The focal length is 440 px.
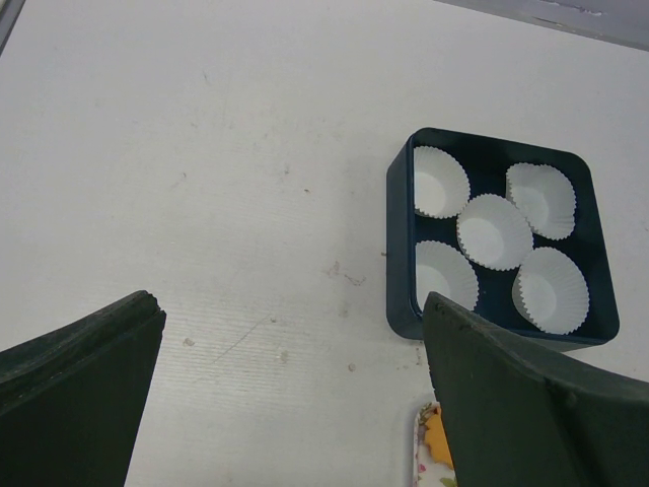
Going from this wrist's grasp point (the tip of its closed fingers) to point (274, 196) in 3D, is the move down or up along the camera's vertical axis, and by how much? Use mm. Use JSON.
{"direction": "up", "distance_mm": 63}

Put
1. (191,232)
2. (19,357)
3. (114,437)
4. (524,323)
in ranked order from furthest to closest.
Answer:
1. (524,323)
2. (191,232)
3. (114,437)
4. (19,357)

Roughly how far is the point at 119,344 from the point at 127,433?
0.087 ft

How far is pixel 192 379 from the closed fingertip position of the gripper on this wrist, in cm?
23.1

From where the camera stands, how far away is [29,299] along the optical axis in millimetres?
336

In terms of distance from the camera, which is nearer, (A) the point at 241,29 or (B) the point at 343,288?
(B) the point at 343,288

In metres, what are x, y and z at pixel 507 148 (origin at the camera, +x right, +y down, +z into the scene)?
(0.179, -0.093, 0.439)

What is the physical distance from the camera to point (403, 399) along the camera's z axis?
371mm

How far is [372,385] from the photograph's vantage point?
1.212 feet

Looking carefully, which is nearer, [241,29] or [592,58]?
[241,29]

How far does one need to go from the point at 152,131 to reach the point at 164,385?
235 millimetres

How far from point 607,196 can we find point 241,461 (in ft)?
1.547

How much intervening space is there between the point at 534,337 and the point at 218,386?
26.3 centimetres

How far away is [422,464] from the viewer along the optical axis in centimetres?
35.2

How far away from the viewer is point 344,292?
39.5 cm

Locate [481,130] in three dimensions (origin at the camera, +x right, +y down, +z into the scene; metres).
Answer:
(0.174, -0.126, 0.499)

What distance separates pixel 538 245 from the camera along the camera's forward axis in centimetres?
44.7

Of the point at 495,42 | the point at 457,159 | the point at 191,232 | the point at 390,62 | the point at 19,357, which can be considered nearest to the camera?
the point at 19,357

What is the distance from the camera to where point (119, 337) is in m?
0.112

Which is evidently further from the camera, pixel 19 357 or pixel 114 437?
pixel 114 437

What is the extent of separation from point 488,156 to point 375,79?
151 mm

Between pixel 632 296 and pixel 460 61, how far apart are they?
32.0cm

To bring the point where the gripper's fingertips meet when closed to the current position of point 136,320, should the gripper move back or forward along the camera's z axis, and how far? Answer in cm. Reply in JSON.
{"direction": "back", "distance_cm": 2.4}

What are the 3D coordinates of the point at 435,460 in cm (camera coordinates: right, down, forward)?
(8.8, 17.2, 35.0)

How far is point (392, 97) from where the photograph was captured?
49.0 centimetres

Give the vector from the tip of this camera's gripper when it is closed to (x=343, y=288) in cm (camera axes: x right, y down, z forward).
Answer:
(2.9, 2.2, 24.7)

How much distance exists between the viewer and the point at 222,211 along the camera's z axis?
0.398 metres
